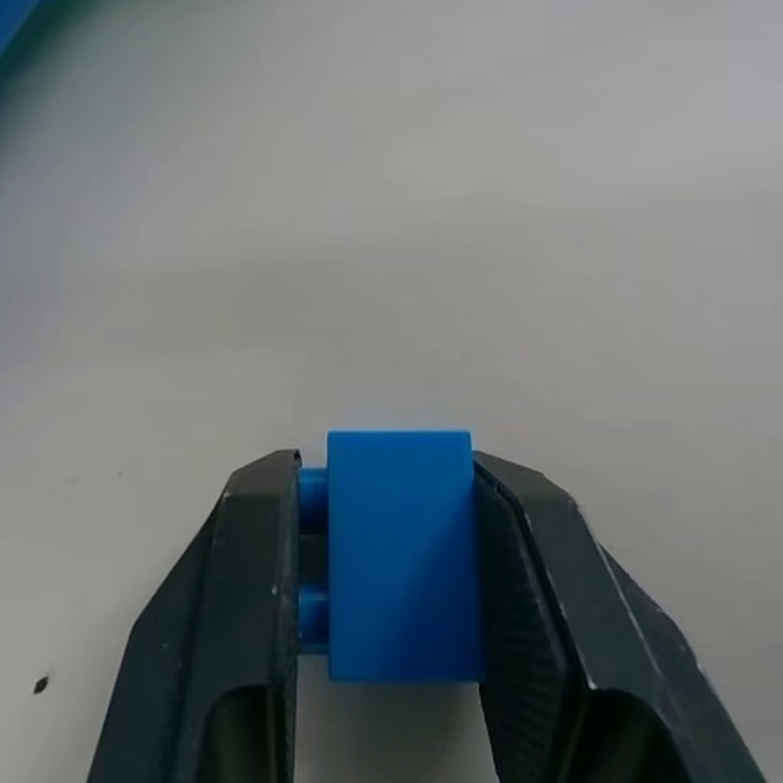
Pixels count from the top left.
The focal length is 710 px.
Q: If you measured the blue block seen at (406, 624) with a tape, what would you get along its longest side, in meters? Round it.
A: Maybe 0.03 meters.
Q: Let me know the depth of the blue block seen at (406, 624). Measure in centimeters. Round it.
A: I'd estimate 8 centimeters.
